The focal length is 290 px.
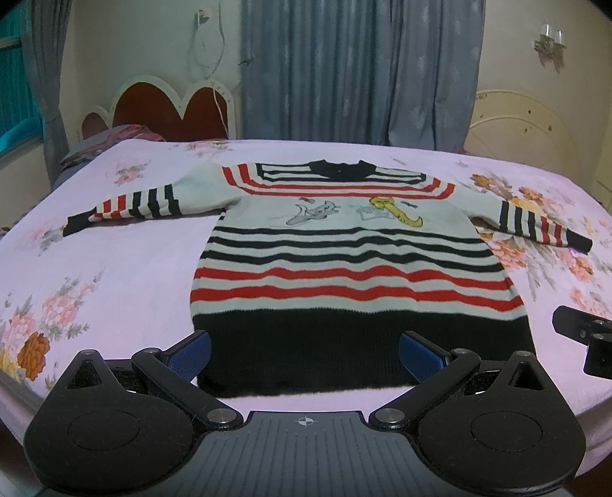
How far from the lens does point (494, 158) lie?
1602 millimetres

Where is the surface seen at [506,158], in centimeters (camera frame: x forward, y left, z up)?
(158.5, -146.3, 79.8)

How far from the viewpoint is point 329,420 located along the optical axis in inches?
2.41

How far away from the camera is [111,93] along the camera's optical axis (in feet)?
4.83

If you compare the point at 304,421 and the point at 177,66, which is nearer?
the point at 304,421

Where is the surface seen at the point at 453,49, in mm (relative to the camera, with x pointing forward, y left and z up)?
(1188, -911, 1344)

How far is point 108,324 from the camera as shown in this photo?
0.867 ft

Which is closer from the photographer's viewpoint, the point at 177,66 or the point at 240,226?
the point at 240,226

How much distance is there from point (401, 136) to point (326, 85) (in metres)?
0.56

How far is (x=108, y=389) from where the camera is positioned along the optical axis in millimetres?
61

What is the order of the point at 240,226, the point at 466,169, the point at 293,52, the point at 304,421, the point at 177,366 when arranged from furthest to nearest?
the point at 293,52 → the point at 466,169 → the point at 240,226 → the point at 177,366 → the point at 304,421

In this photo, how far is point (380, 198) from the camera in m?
0.51

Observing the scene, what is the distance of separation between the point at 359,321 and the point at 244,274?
5.81 inches

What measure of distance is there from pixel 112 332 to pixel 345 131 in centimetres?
171.9

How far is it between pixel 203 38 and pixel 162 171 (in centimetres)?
149.1

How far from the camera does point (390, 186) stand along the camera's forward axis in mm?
556

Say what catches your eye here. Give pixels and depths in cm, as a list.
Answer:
- sweater (344, 249): 38.3 cm
- bed (126, 268): 34.3 cm

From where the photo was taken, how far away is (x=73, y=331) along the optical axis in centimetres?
24.5
